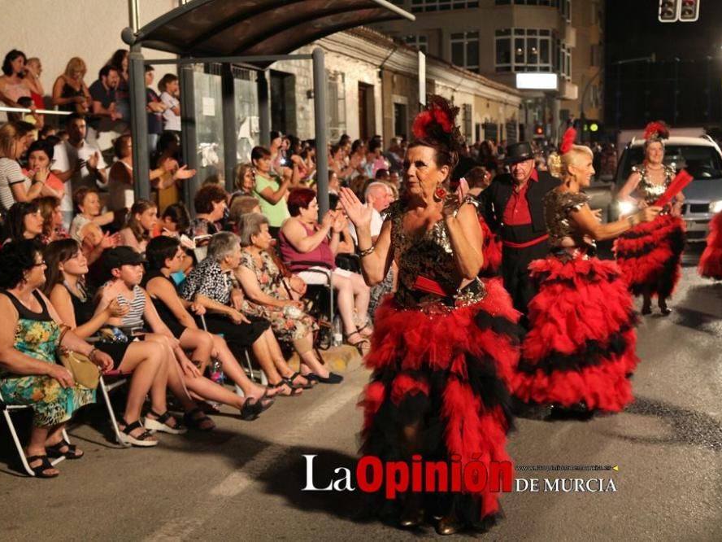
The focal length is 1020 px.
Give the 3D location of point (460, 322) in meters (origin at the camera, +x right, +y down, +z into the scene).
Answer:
(0.49, 0.26, 5.07)

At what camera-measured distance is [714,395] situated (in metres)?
7.86

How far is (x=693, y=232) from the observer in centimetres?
1725

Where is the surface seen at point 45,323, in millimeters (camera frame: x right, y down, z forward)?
(-1937, 322, 6269)

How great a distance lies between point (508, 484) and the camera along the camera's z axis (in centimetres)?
522

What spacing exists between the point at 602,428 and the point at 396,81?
23.5 m

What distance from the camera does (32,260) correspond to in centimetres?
612

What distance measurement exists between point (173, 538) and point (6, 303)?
6.21 feet

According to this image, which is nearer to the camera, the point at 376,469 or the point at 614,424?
the point at 376,469

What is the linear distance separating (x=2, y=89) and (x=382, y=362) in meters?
6.93

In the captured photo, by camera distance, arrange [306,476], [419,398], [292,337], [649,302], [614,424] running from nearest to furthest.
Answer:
[419,398] < [306,476] < [614,424] < [292,337] < [649,302]

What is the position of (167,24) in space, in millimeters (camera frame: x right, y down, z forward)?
(-1854, -2370, 9824)

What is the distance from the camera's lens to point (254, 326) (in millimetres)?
8237

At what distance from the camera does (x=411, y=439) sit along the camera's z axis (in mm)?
4986

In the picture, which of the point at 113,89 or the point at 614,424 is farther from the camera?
the point at 113,89

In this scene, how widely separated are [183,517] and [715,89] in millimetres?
58645

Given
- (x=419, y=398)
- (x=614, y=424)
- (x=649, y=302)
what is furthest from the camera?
(x=649, y=302)

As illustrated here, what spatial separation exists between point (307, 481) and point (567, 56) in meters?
69.5

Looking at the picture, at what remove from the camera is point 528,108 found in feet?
204

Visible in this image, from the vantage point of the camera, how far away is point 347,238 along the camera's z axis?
10874mm

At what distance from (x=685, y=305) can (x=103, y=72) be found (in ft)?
24.4

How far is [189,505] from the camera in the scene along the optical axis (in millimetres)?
5533

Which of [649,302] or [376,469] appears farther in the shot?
[649,302]
